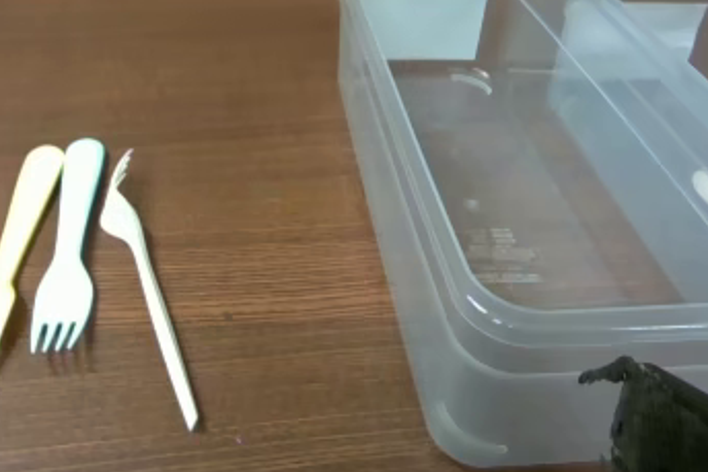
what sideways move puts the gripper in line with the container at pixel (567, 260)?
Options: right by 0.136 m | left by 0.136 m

right by 0.136 m

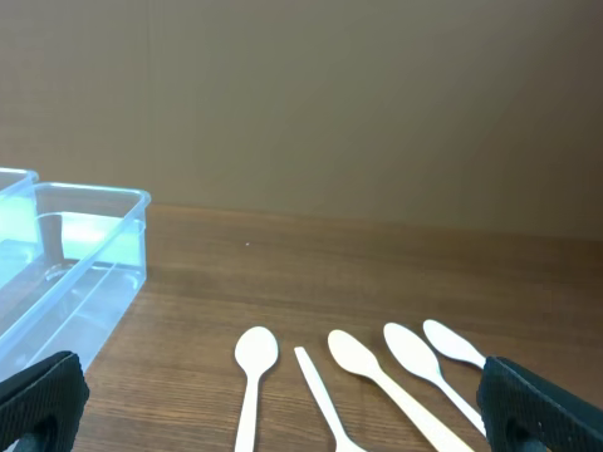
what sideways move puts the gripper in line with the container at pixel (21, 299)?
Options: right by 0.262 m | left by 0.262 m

left by 0.262 m

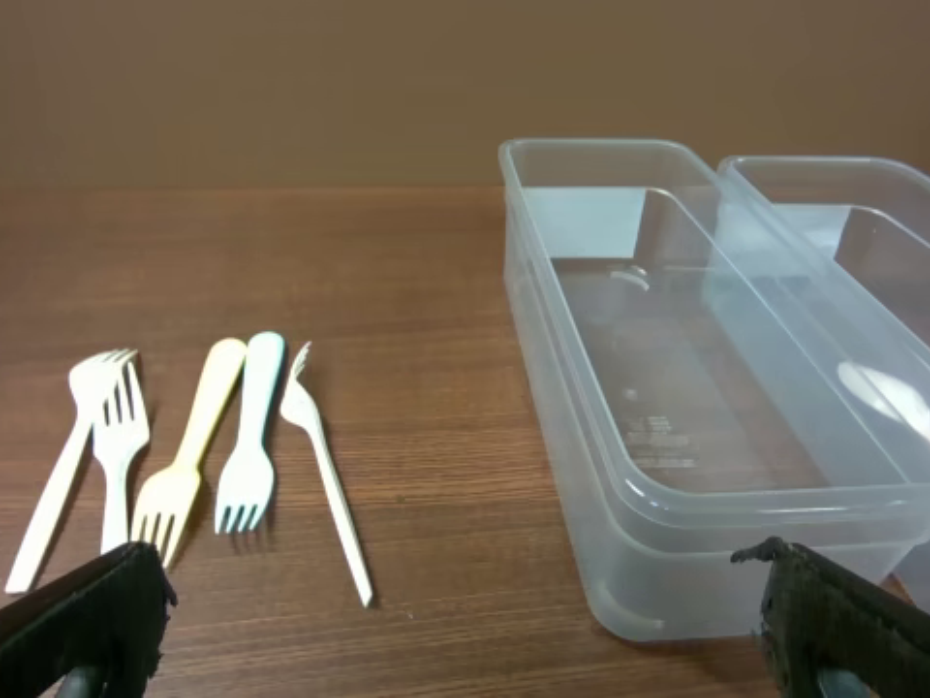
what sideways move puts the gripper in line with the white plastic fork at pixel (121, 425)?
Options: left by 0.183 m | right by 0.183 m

left by 0.183 m

